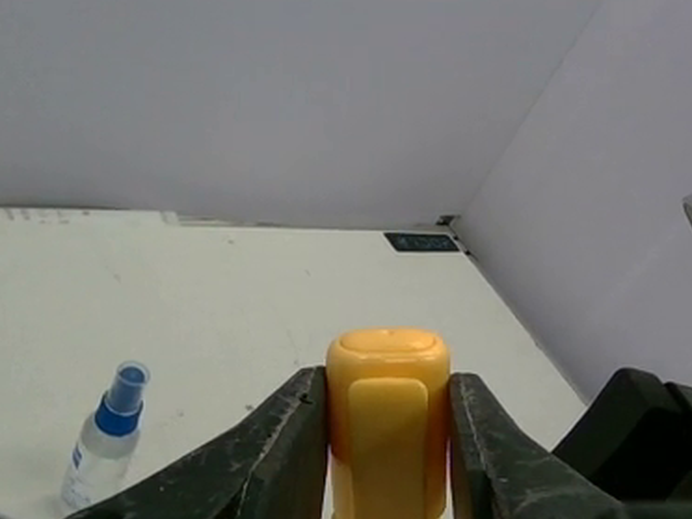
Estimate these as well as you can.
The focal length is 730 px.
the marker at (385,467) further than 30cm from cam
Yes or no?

no

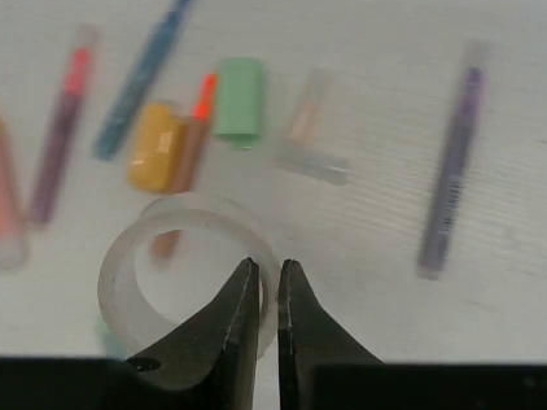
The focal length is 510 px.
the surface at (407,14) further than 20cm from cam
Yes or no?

yes

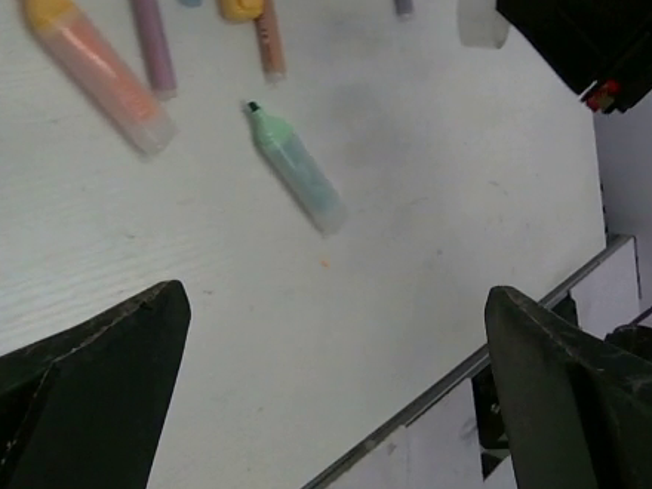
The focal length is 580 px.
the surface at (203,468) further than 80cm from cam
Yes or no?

no

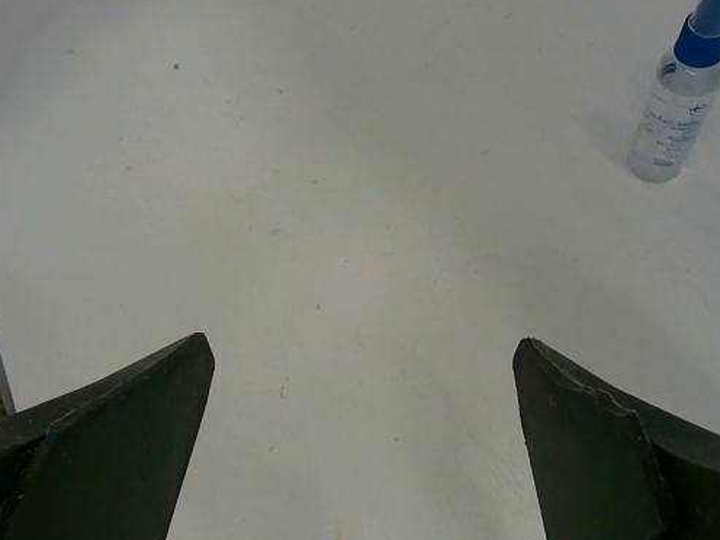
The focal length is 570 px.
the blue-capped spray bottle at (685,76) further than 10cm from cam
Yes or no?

yes

